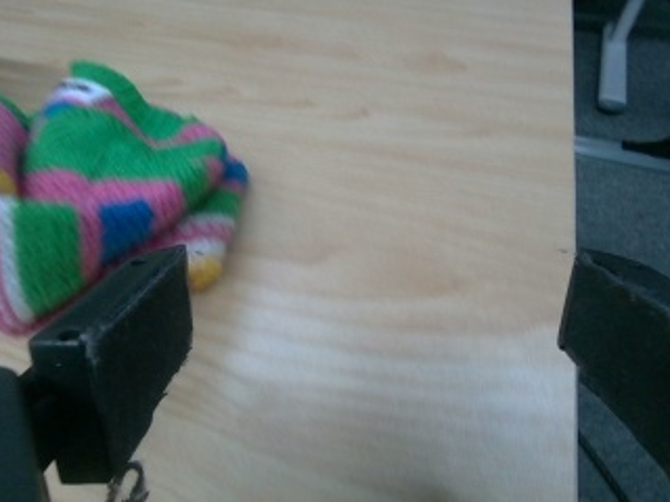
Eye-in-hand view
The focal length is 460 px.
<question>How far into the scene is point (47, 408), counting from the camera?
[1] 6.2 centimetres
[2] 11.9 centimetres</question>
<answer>1</answer>
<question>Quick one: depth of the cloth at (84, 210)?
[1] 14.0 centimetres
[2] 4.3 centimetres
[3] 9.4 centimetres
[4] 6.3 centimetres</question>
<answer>1</answer>
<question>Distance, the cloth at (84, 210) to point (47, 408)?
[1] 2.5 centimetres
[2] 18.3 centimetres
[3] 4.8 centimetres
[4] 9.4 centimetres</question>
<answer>4</answer>
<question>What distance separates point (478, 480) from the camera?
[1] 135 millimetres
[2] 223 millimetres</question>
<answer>1</answer>
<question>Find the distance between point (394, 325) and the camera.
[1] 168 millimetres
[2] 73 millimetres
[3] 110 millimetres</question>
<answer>1</answer>
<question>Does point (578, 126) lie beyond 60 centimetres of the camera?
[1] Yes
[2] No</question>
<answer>1</answer>
